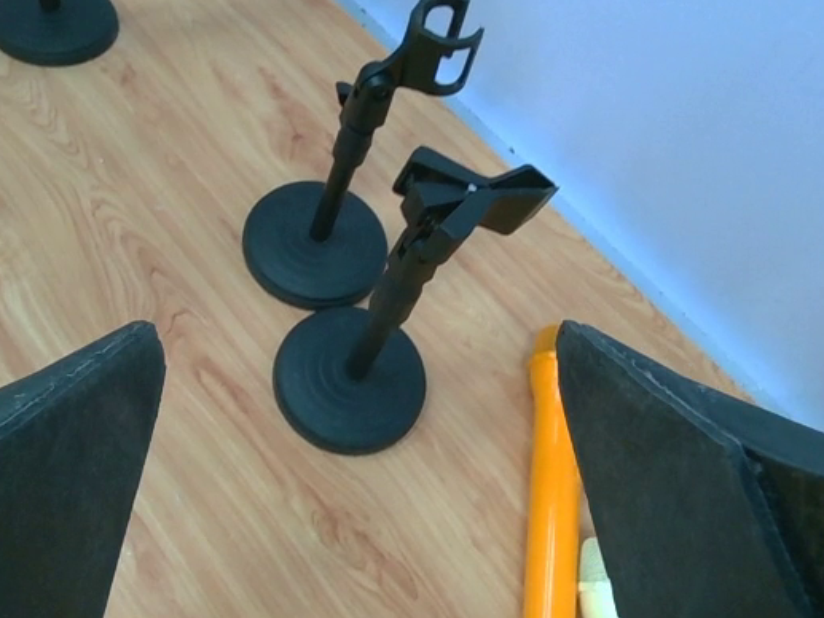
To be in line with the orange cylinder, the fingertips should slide 130 mm right.
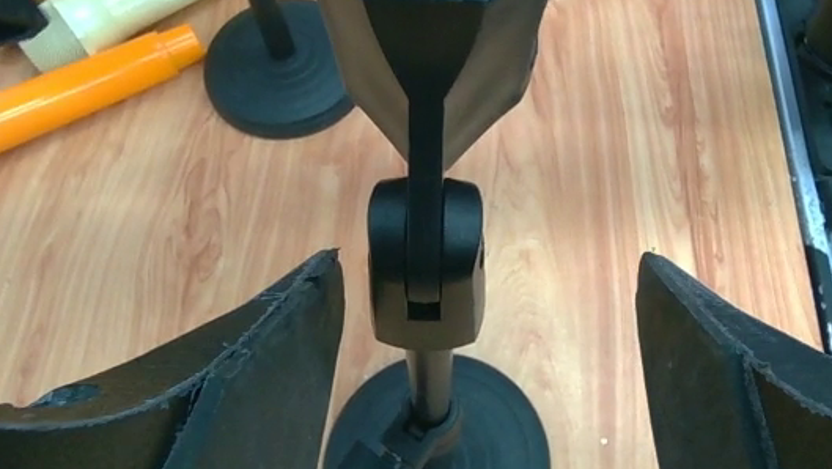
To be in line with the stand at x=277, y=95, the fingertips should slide 140 mm left.
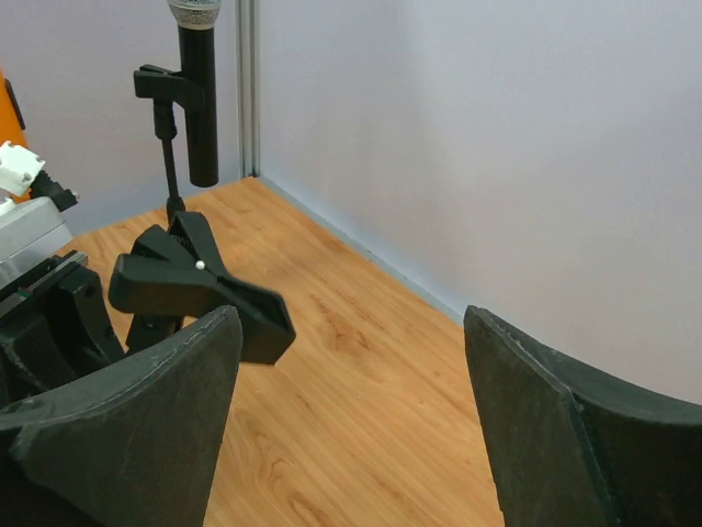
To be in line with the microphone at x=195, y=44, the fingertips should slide 160 mm left.
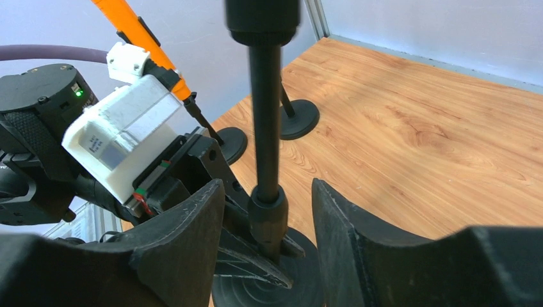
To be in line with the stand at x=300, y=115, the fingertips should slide 72 mm right.
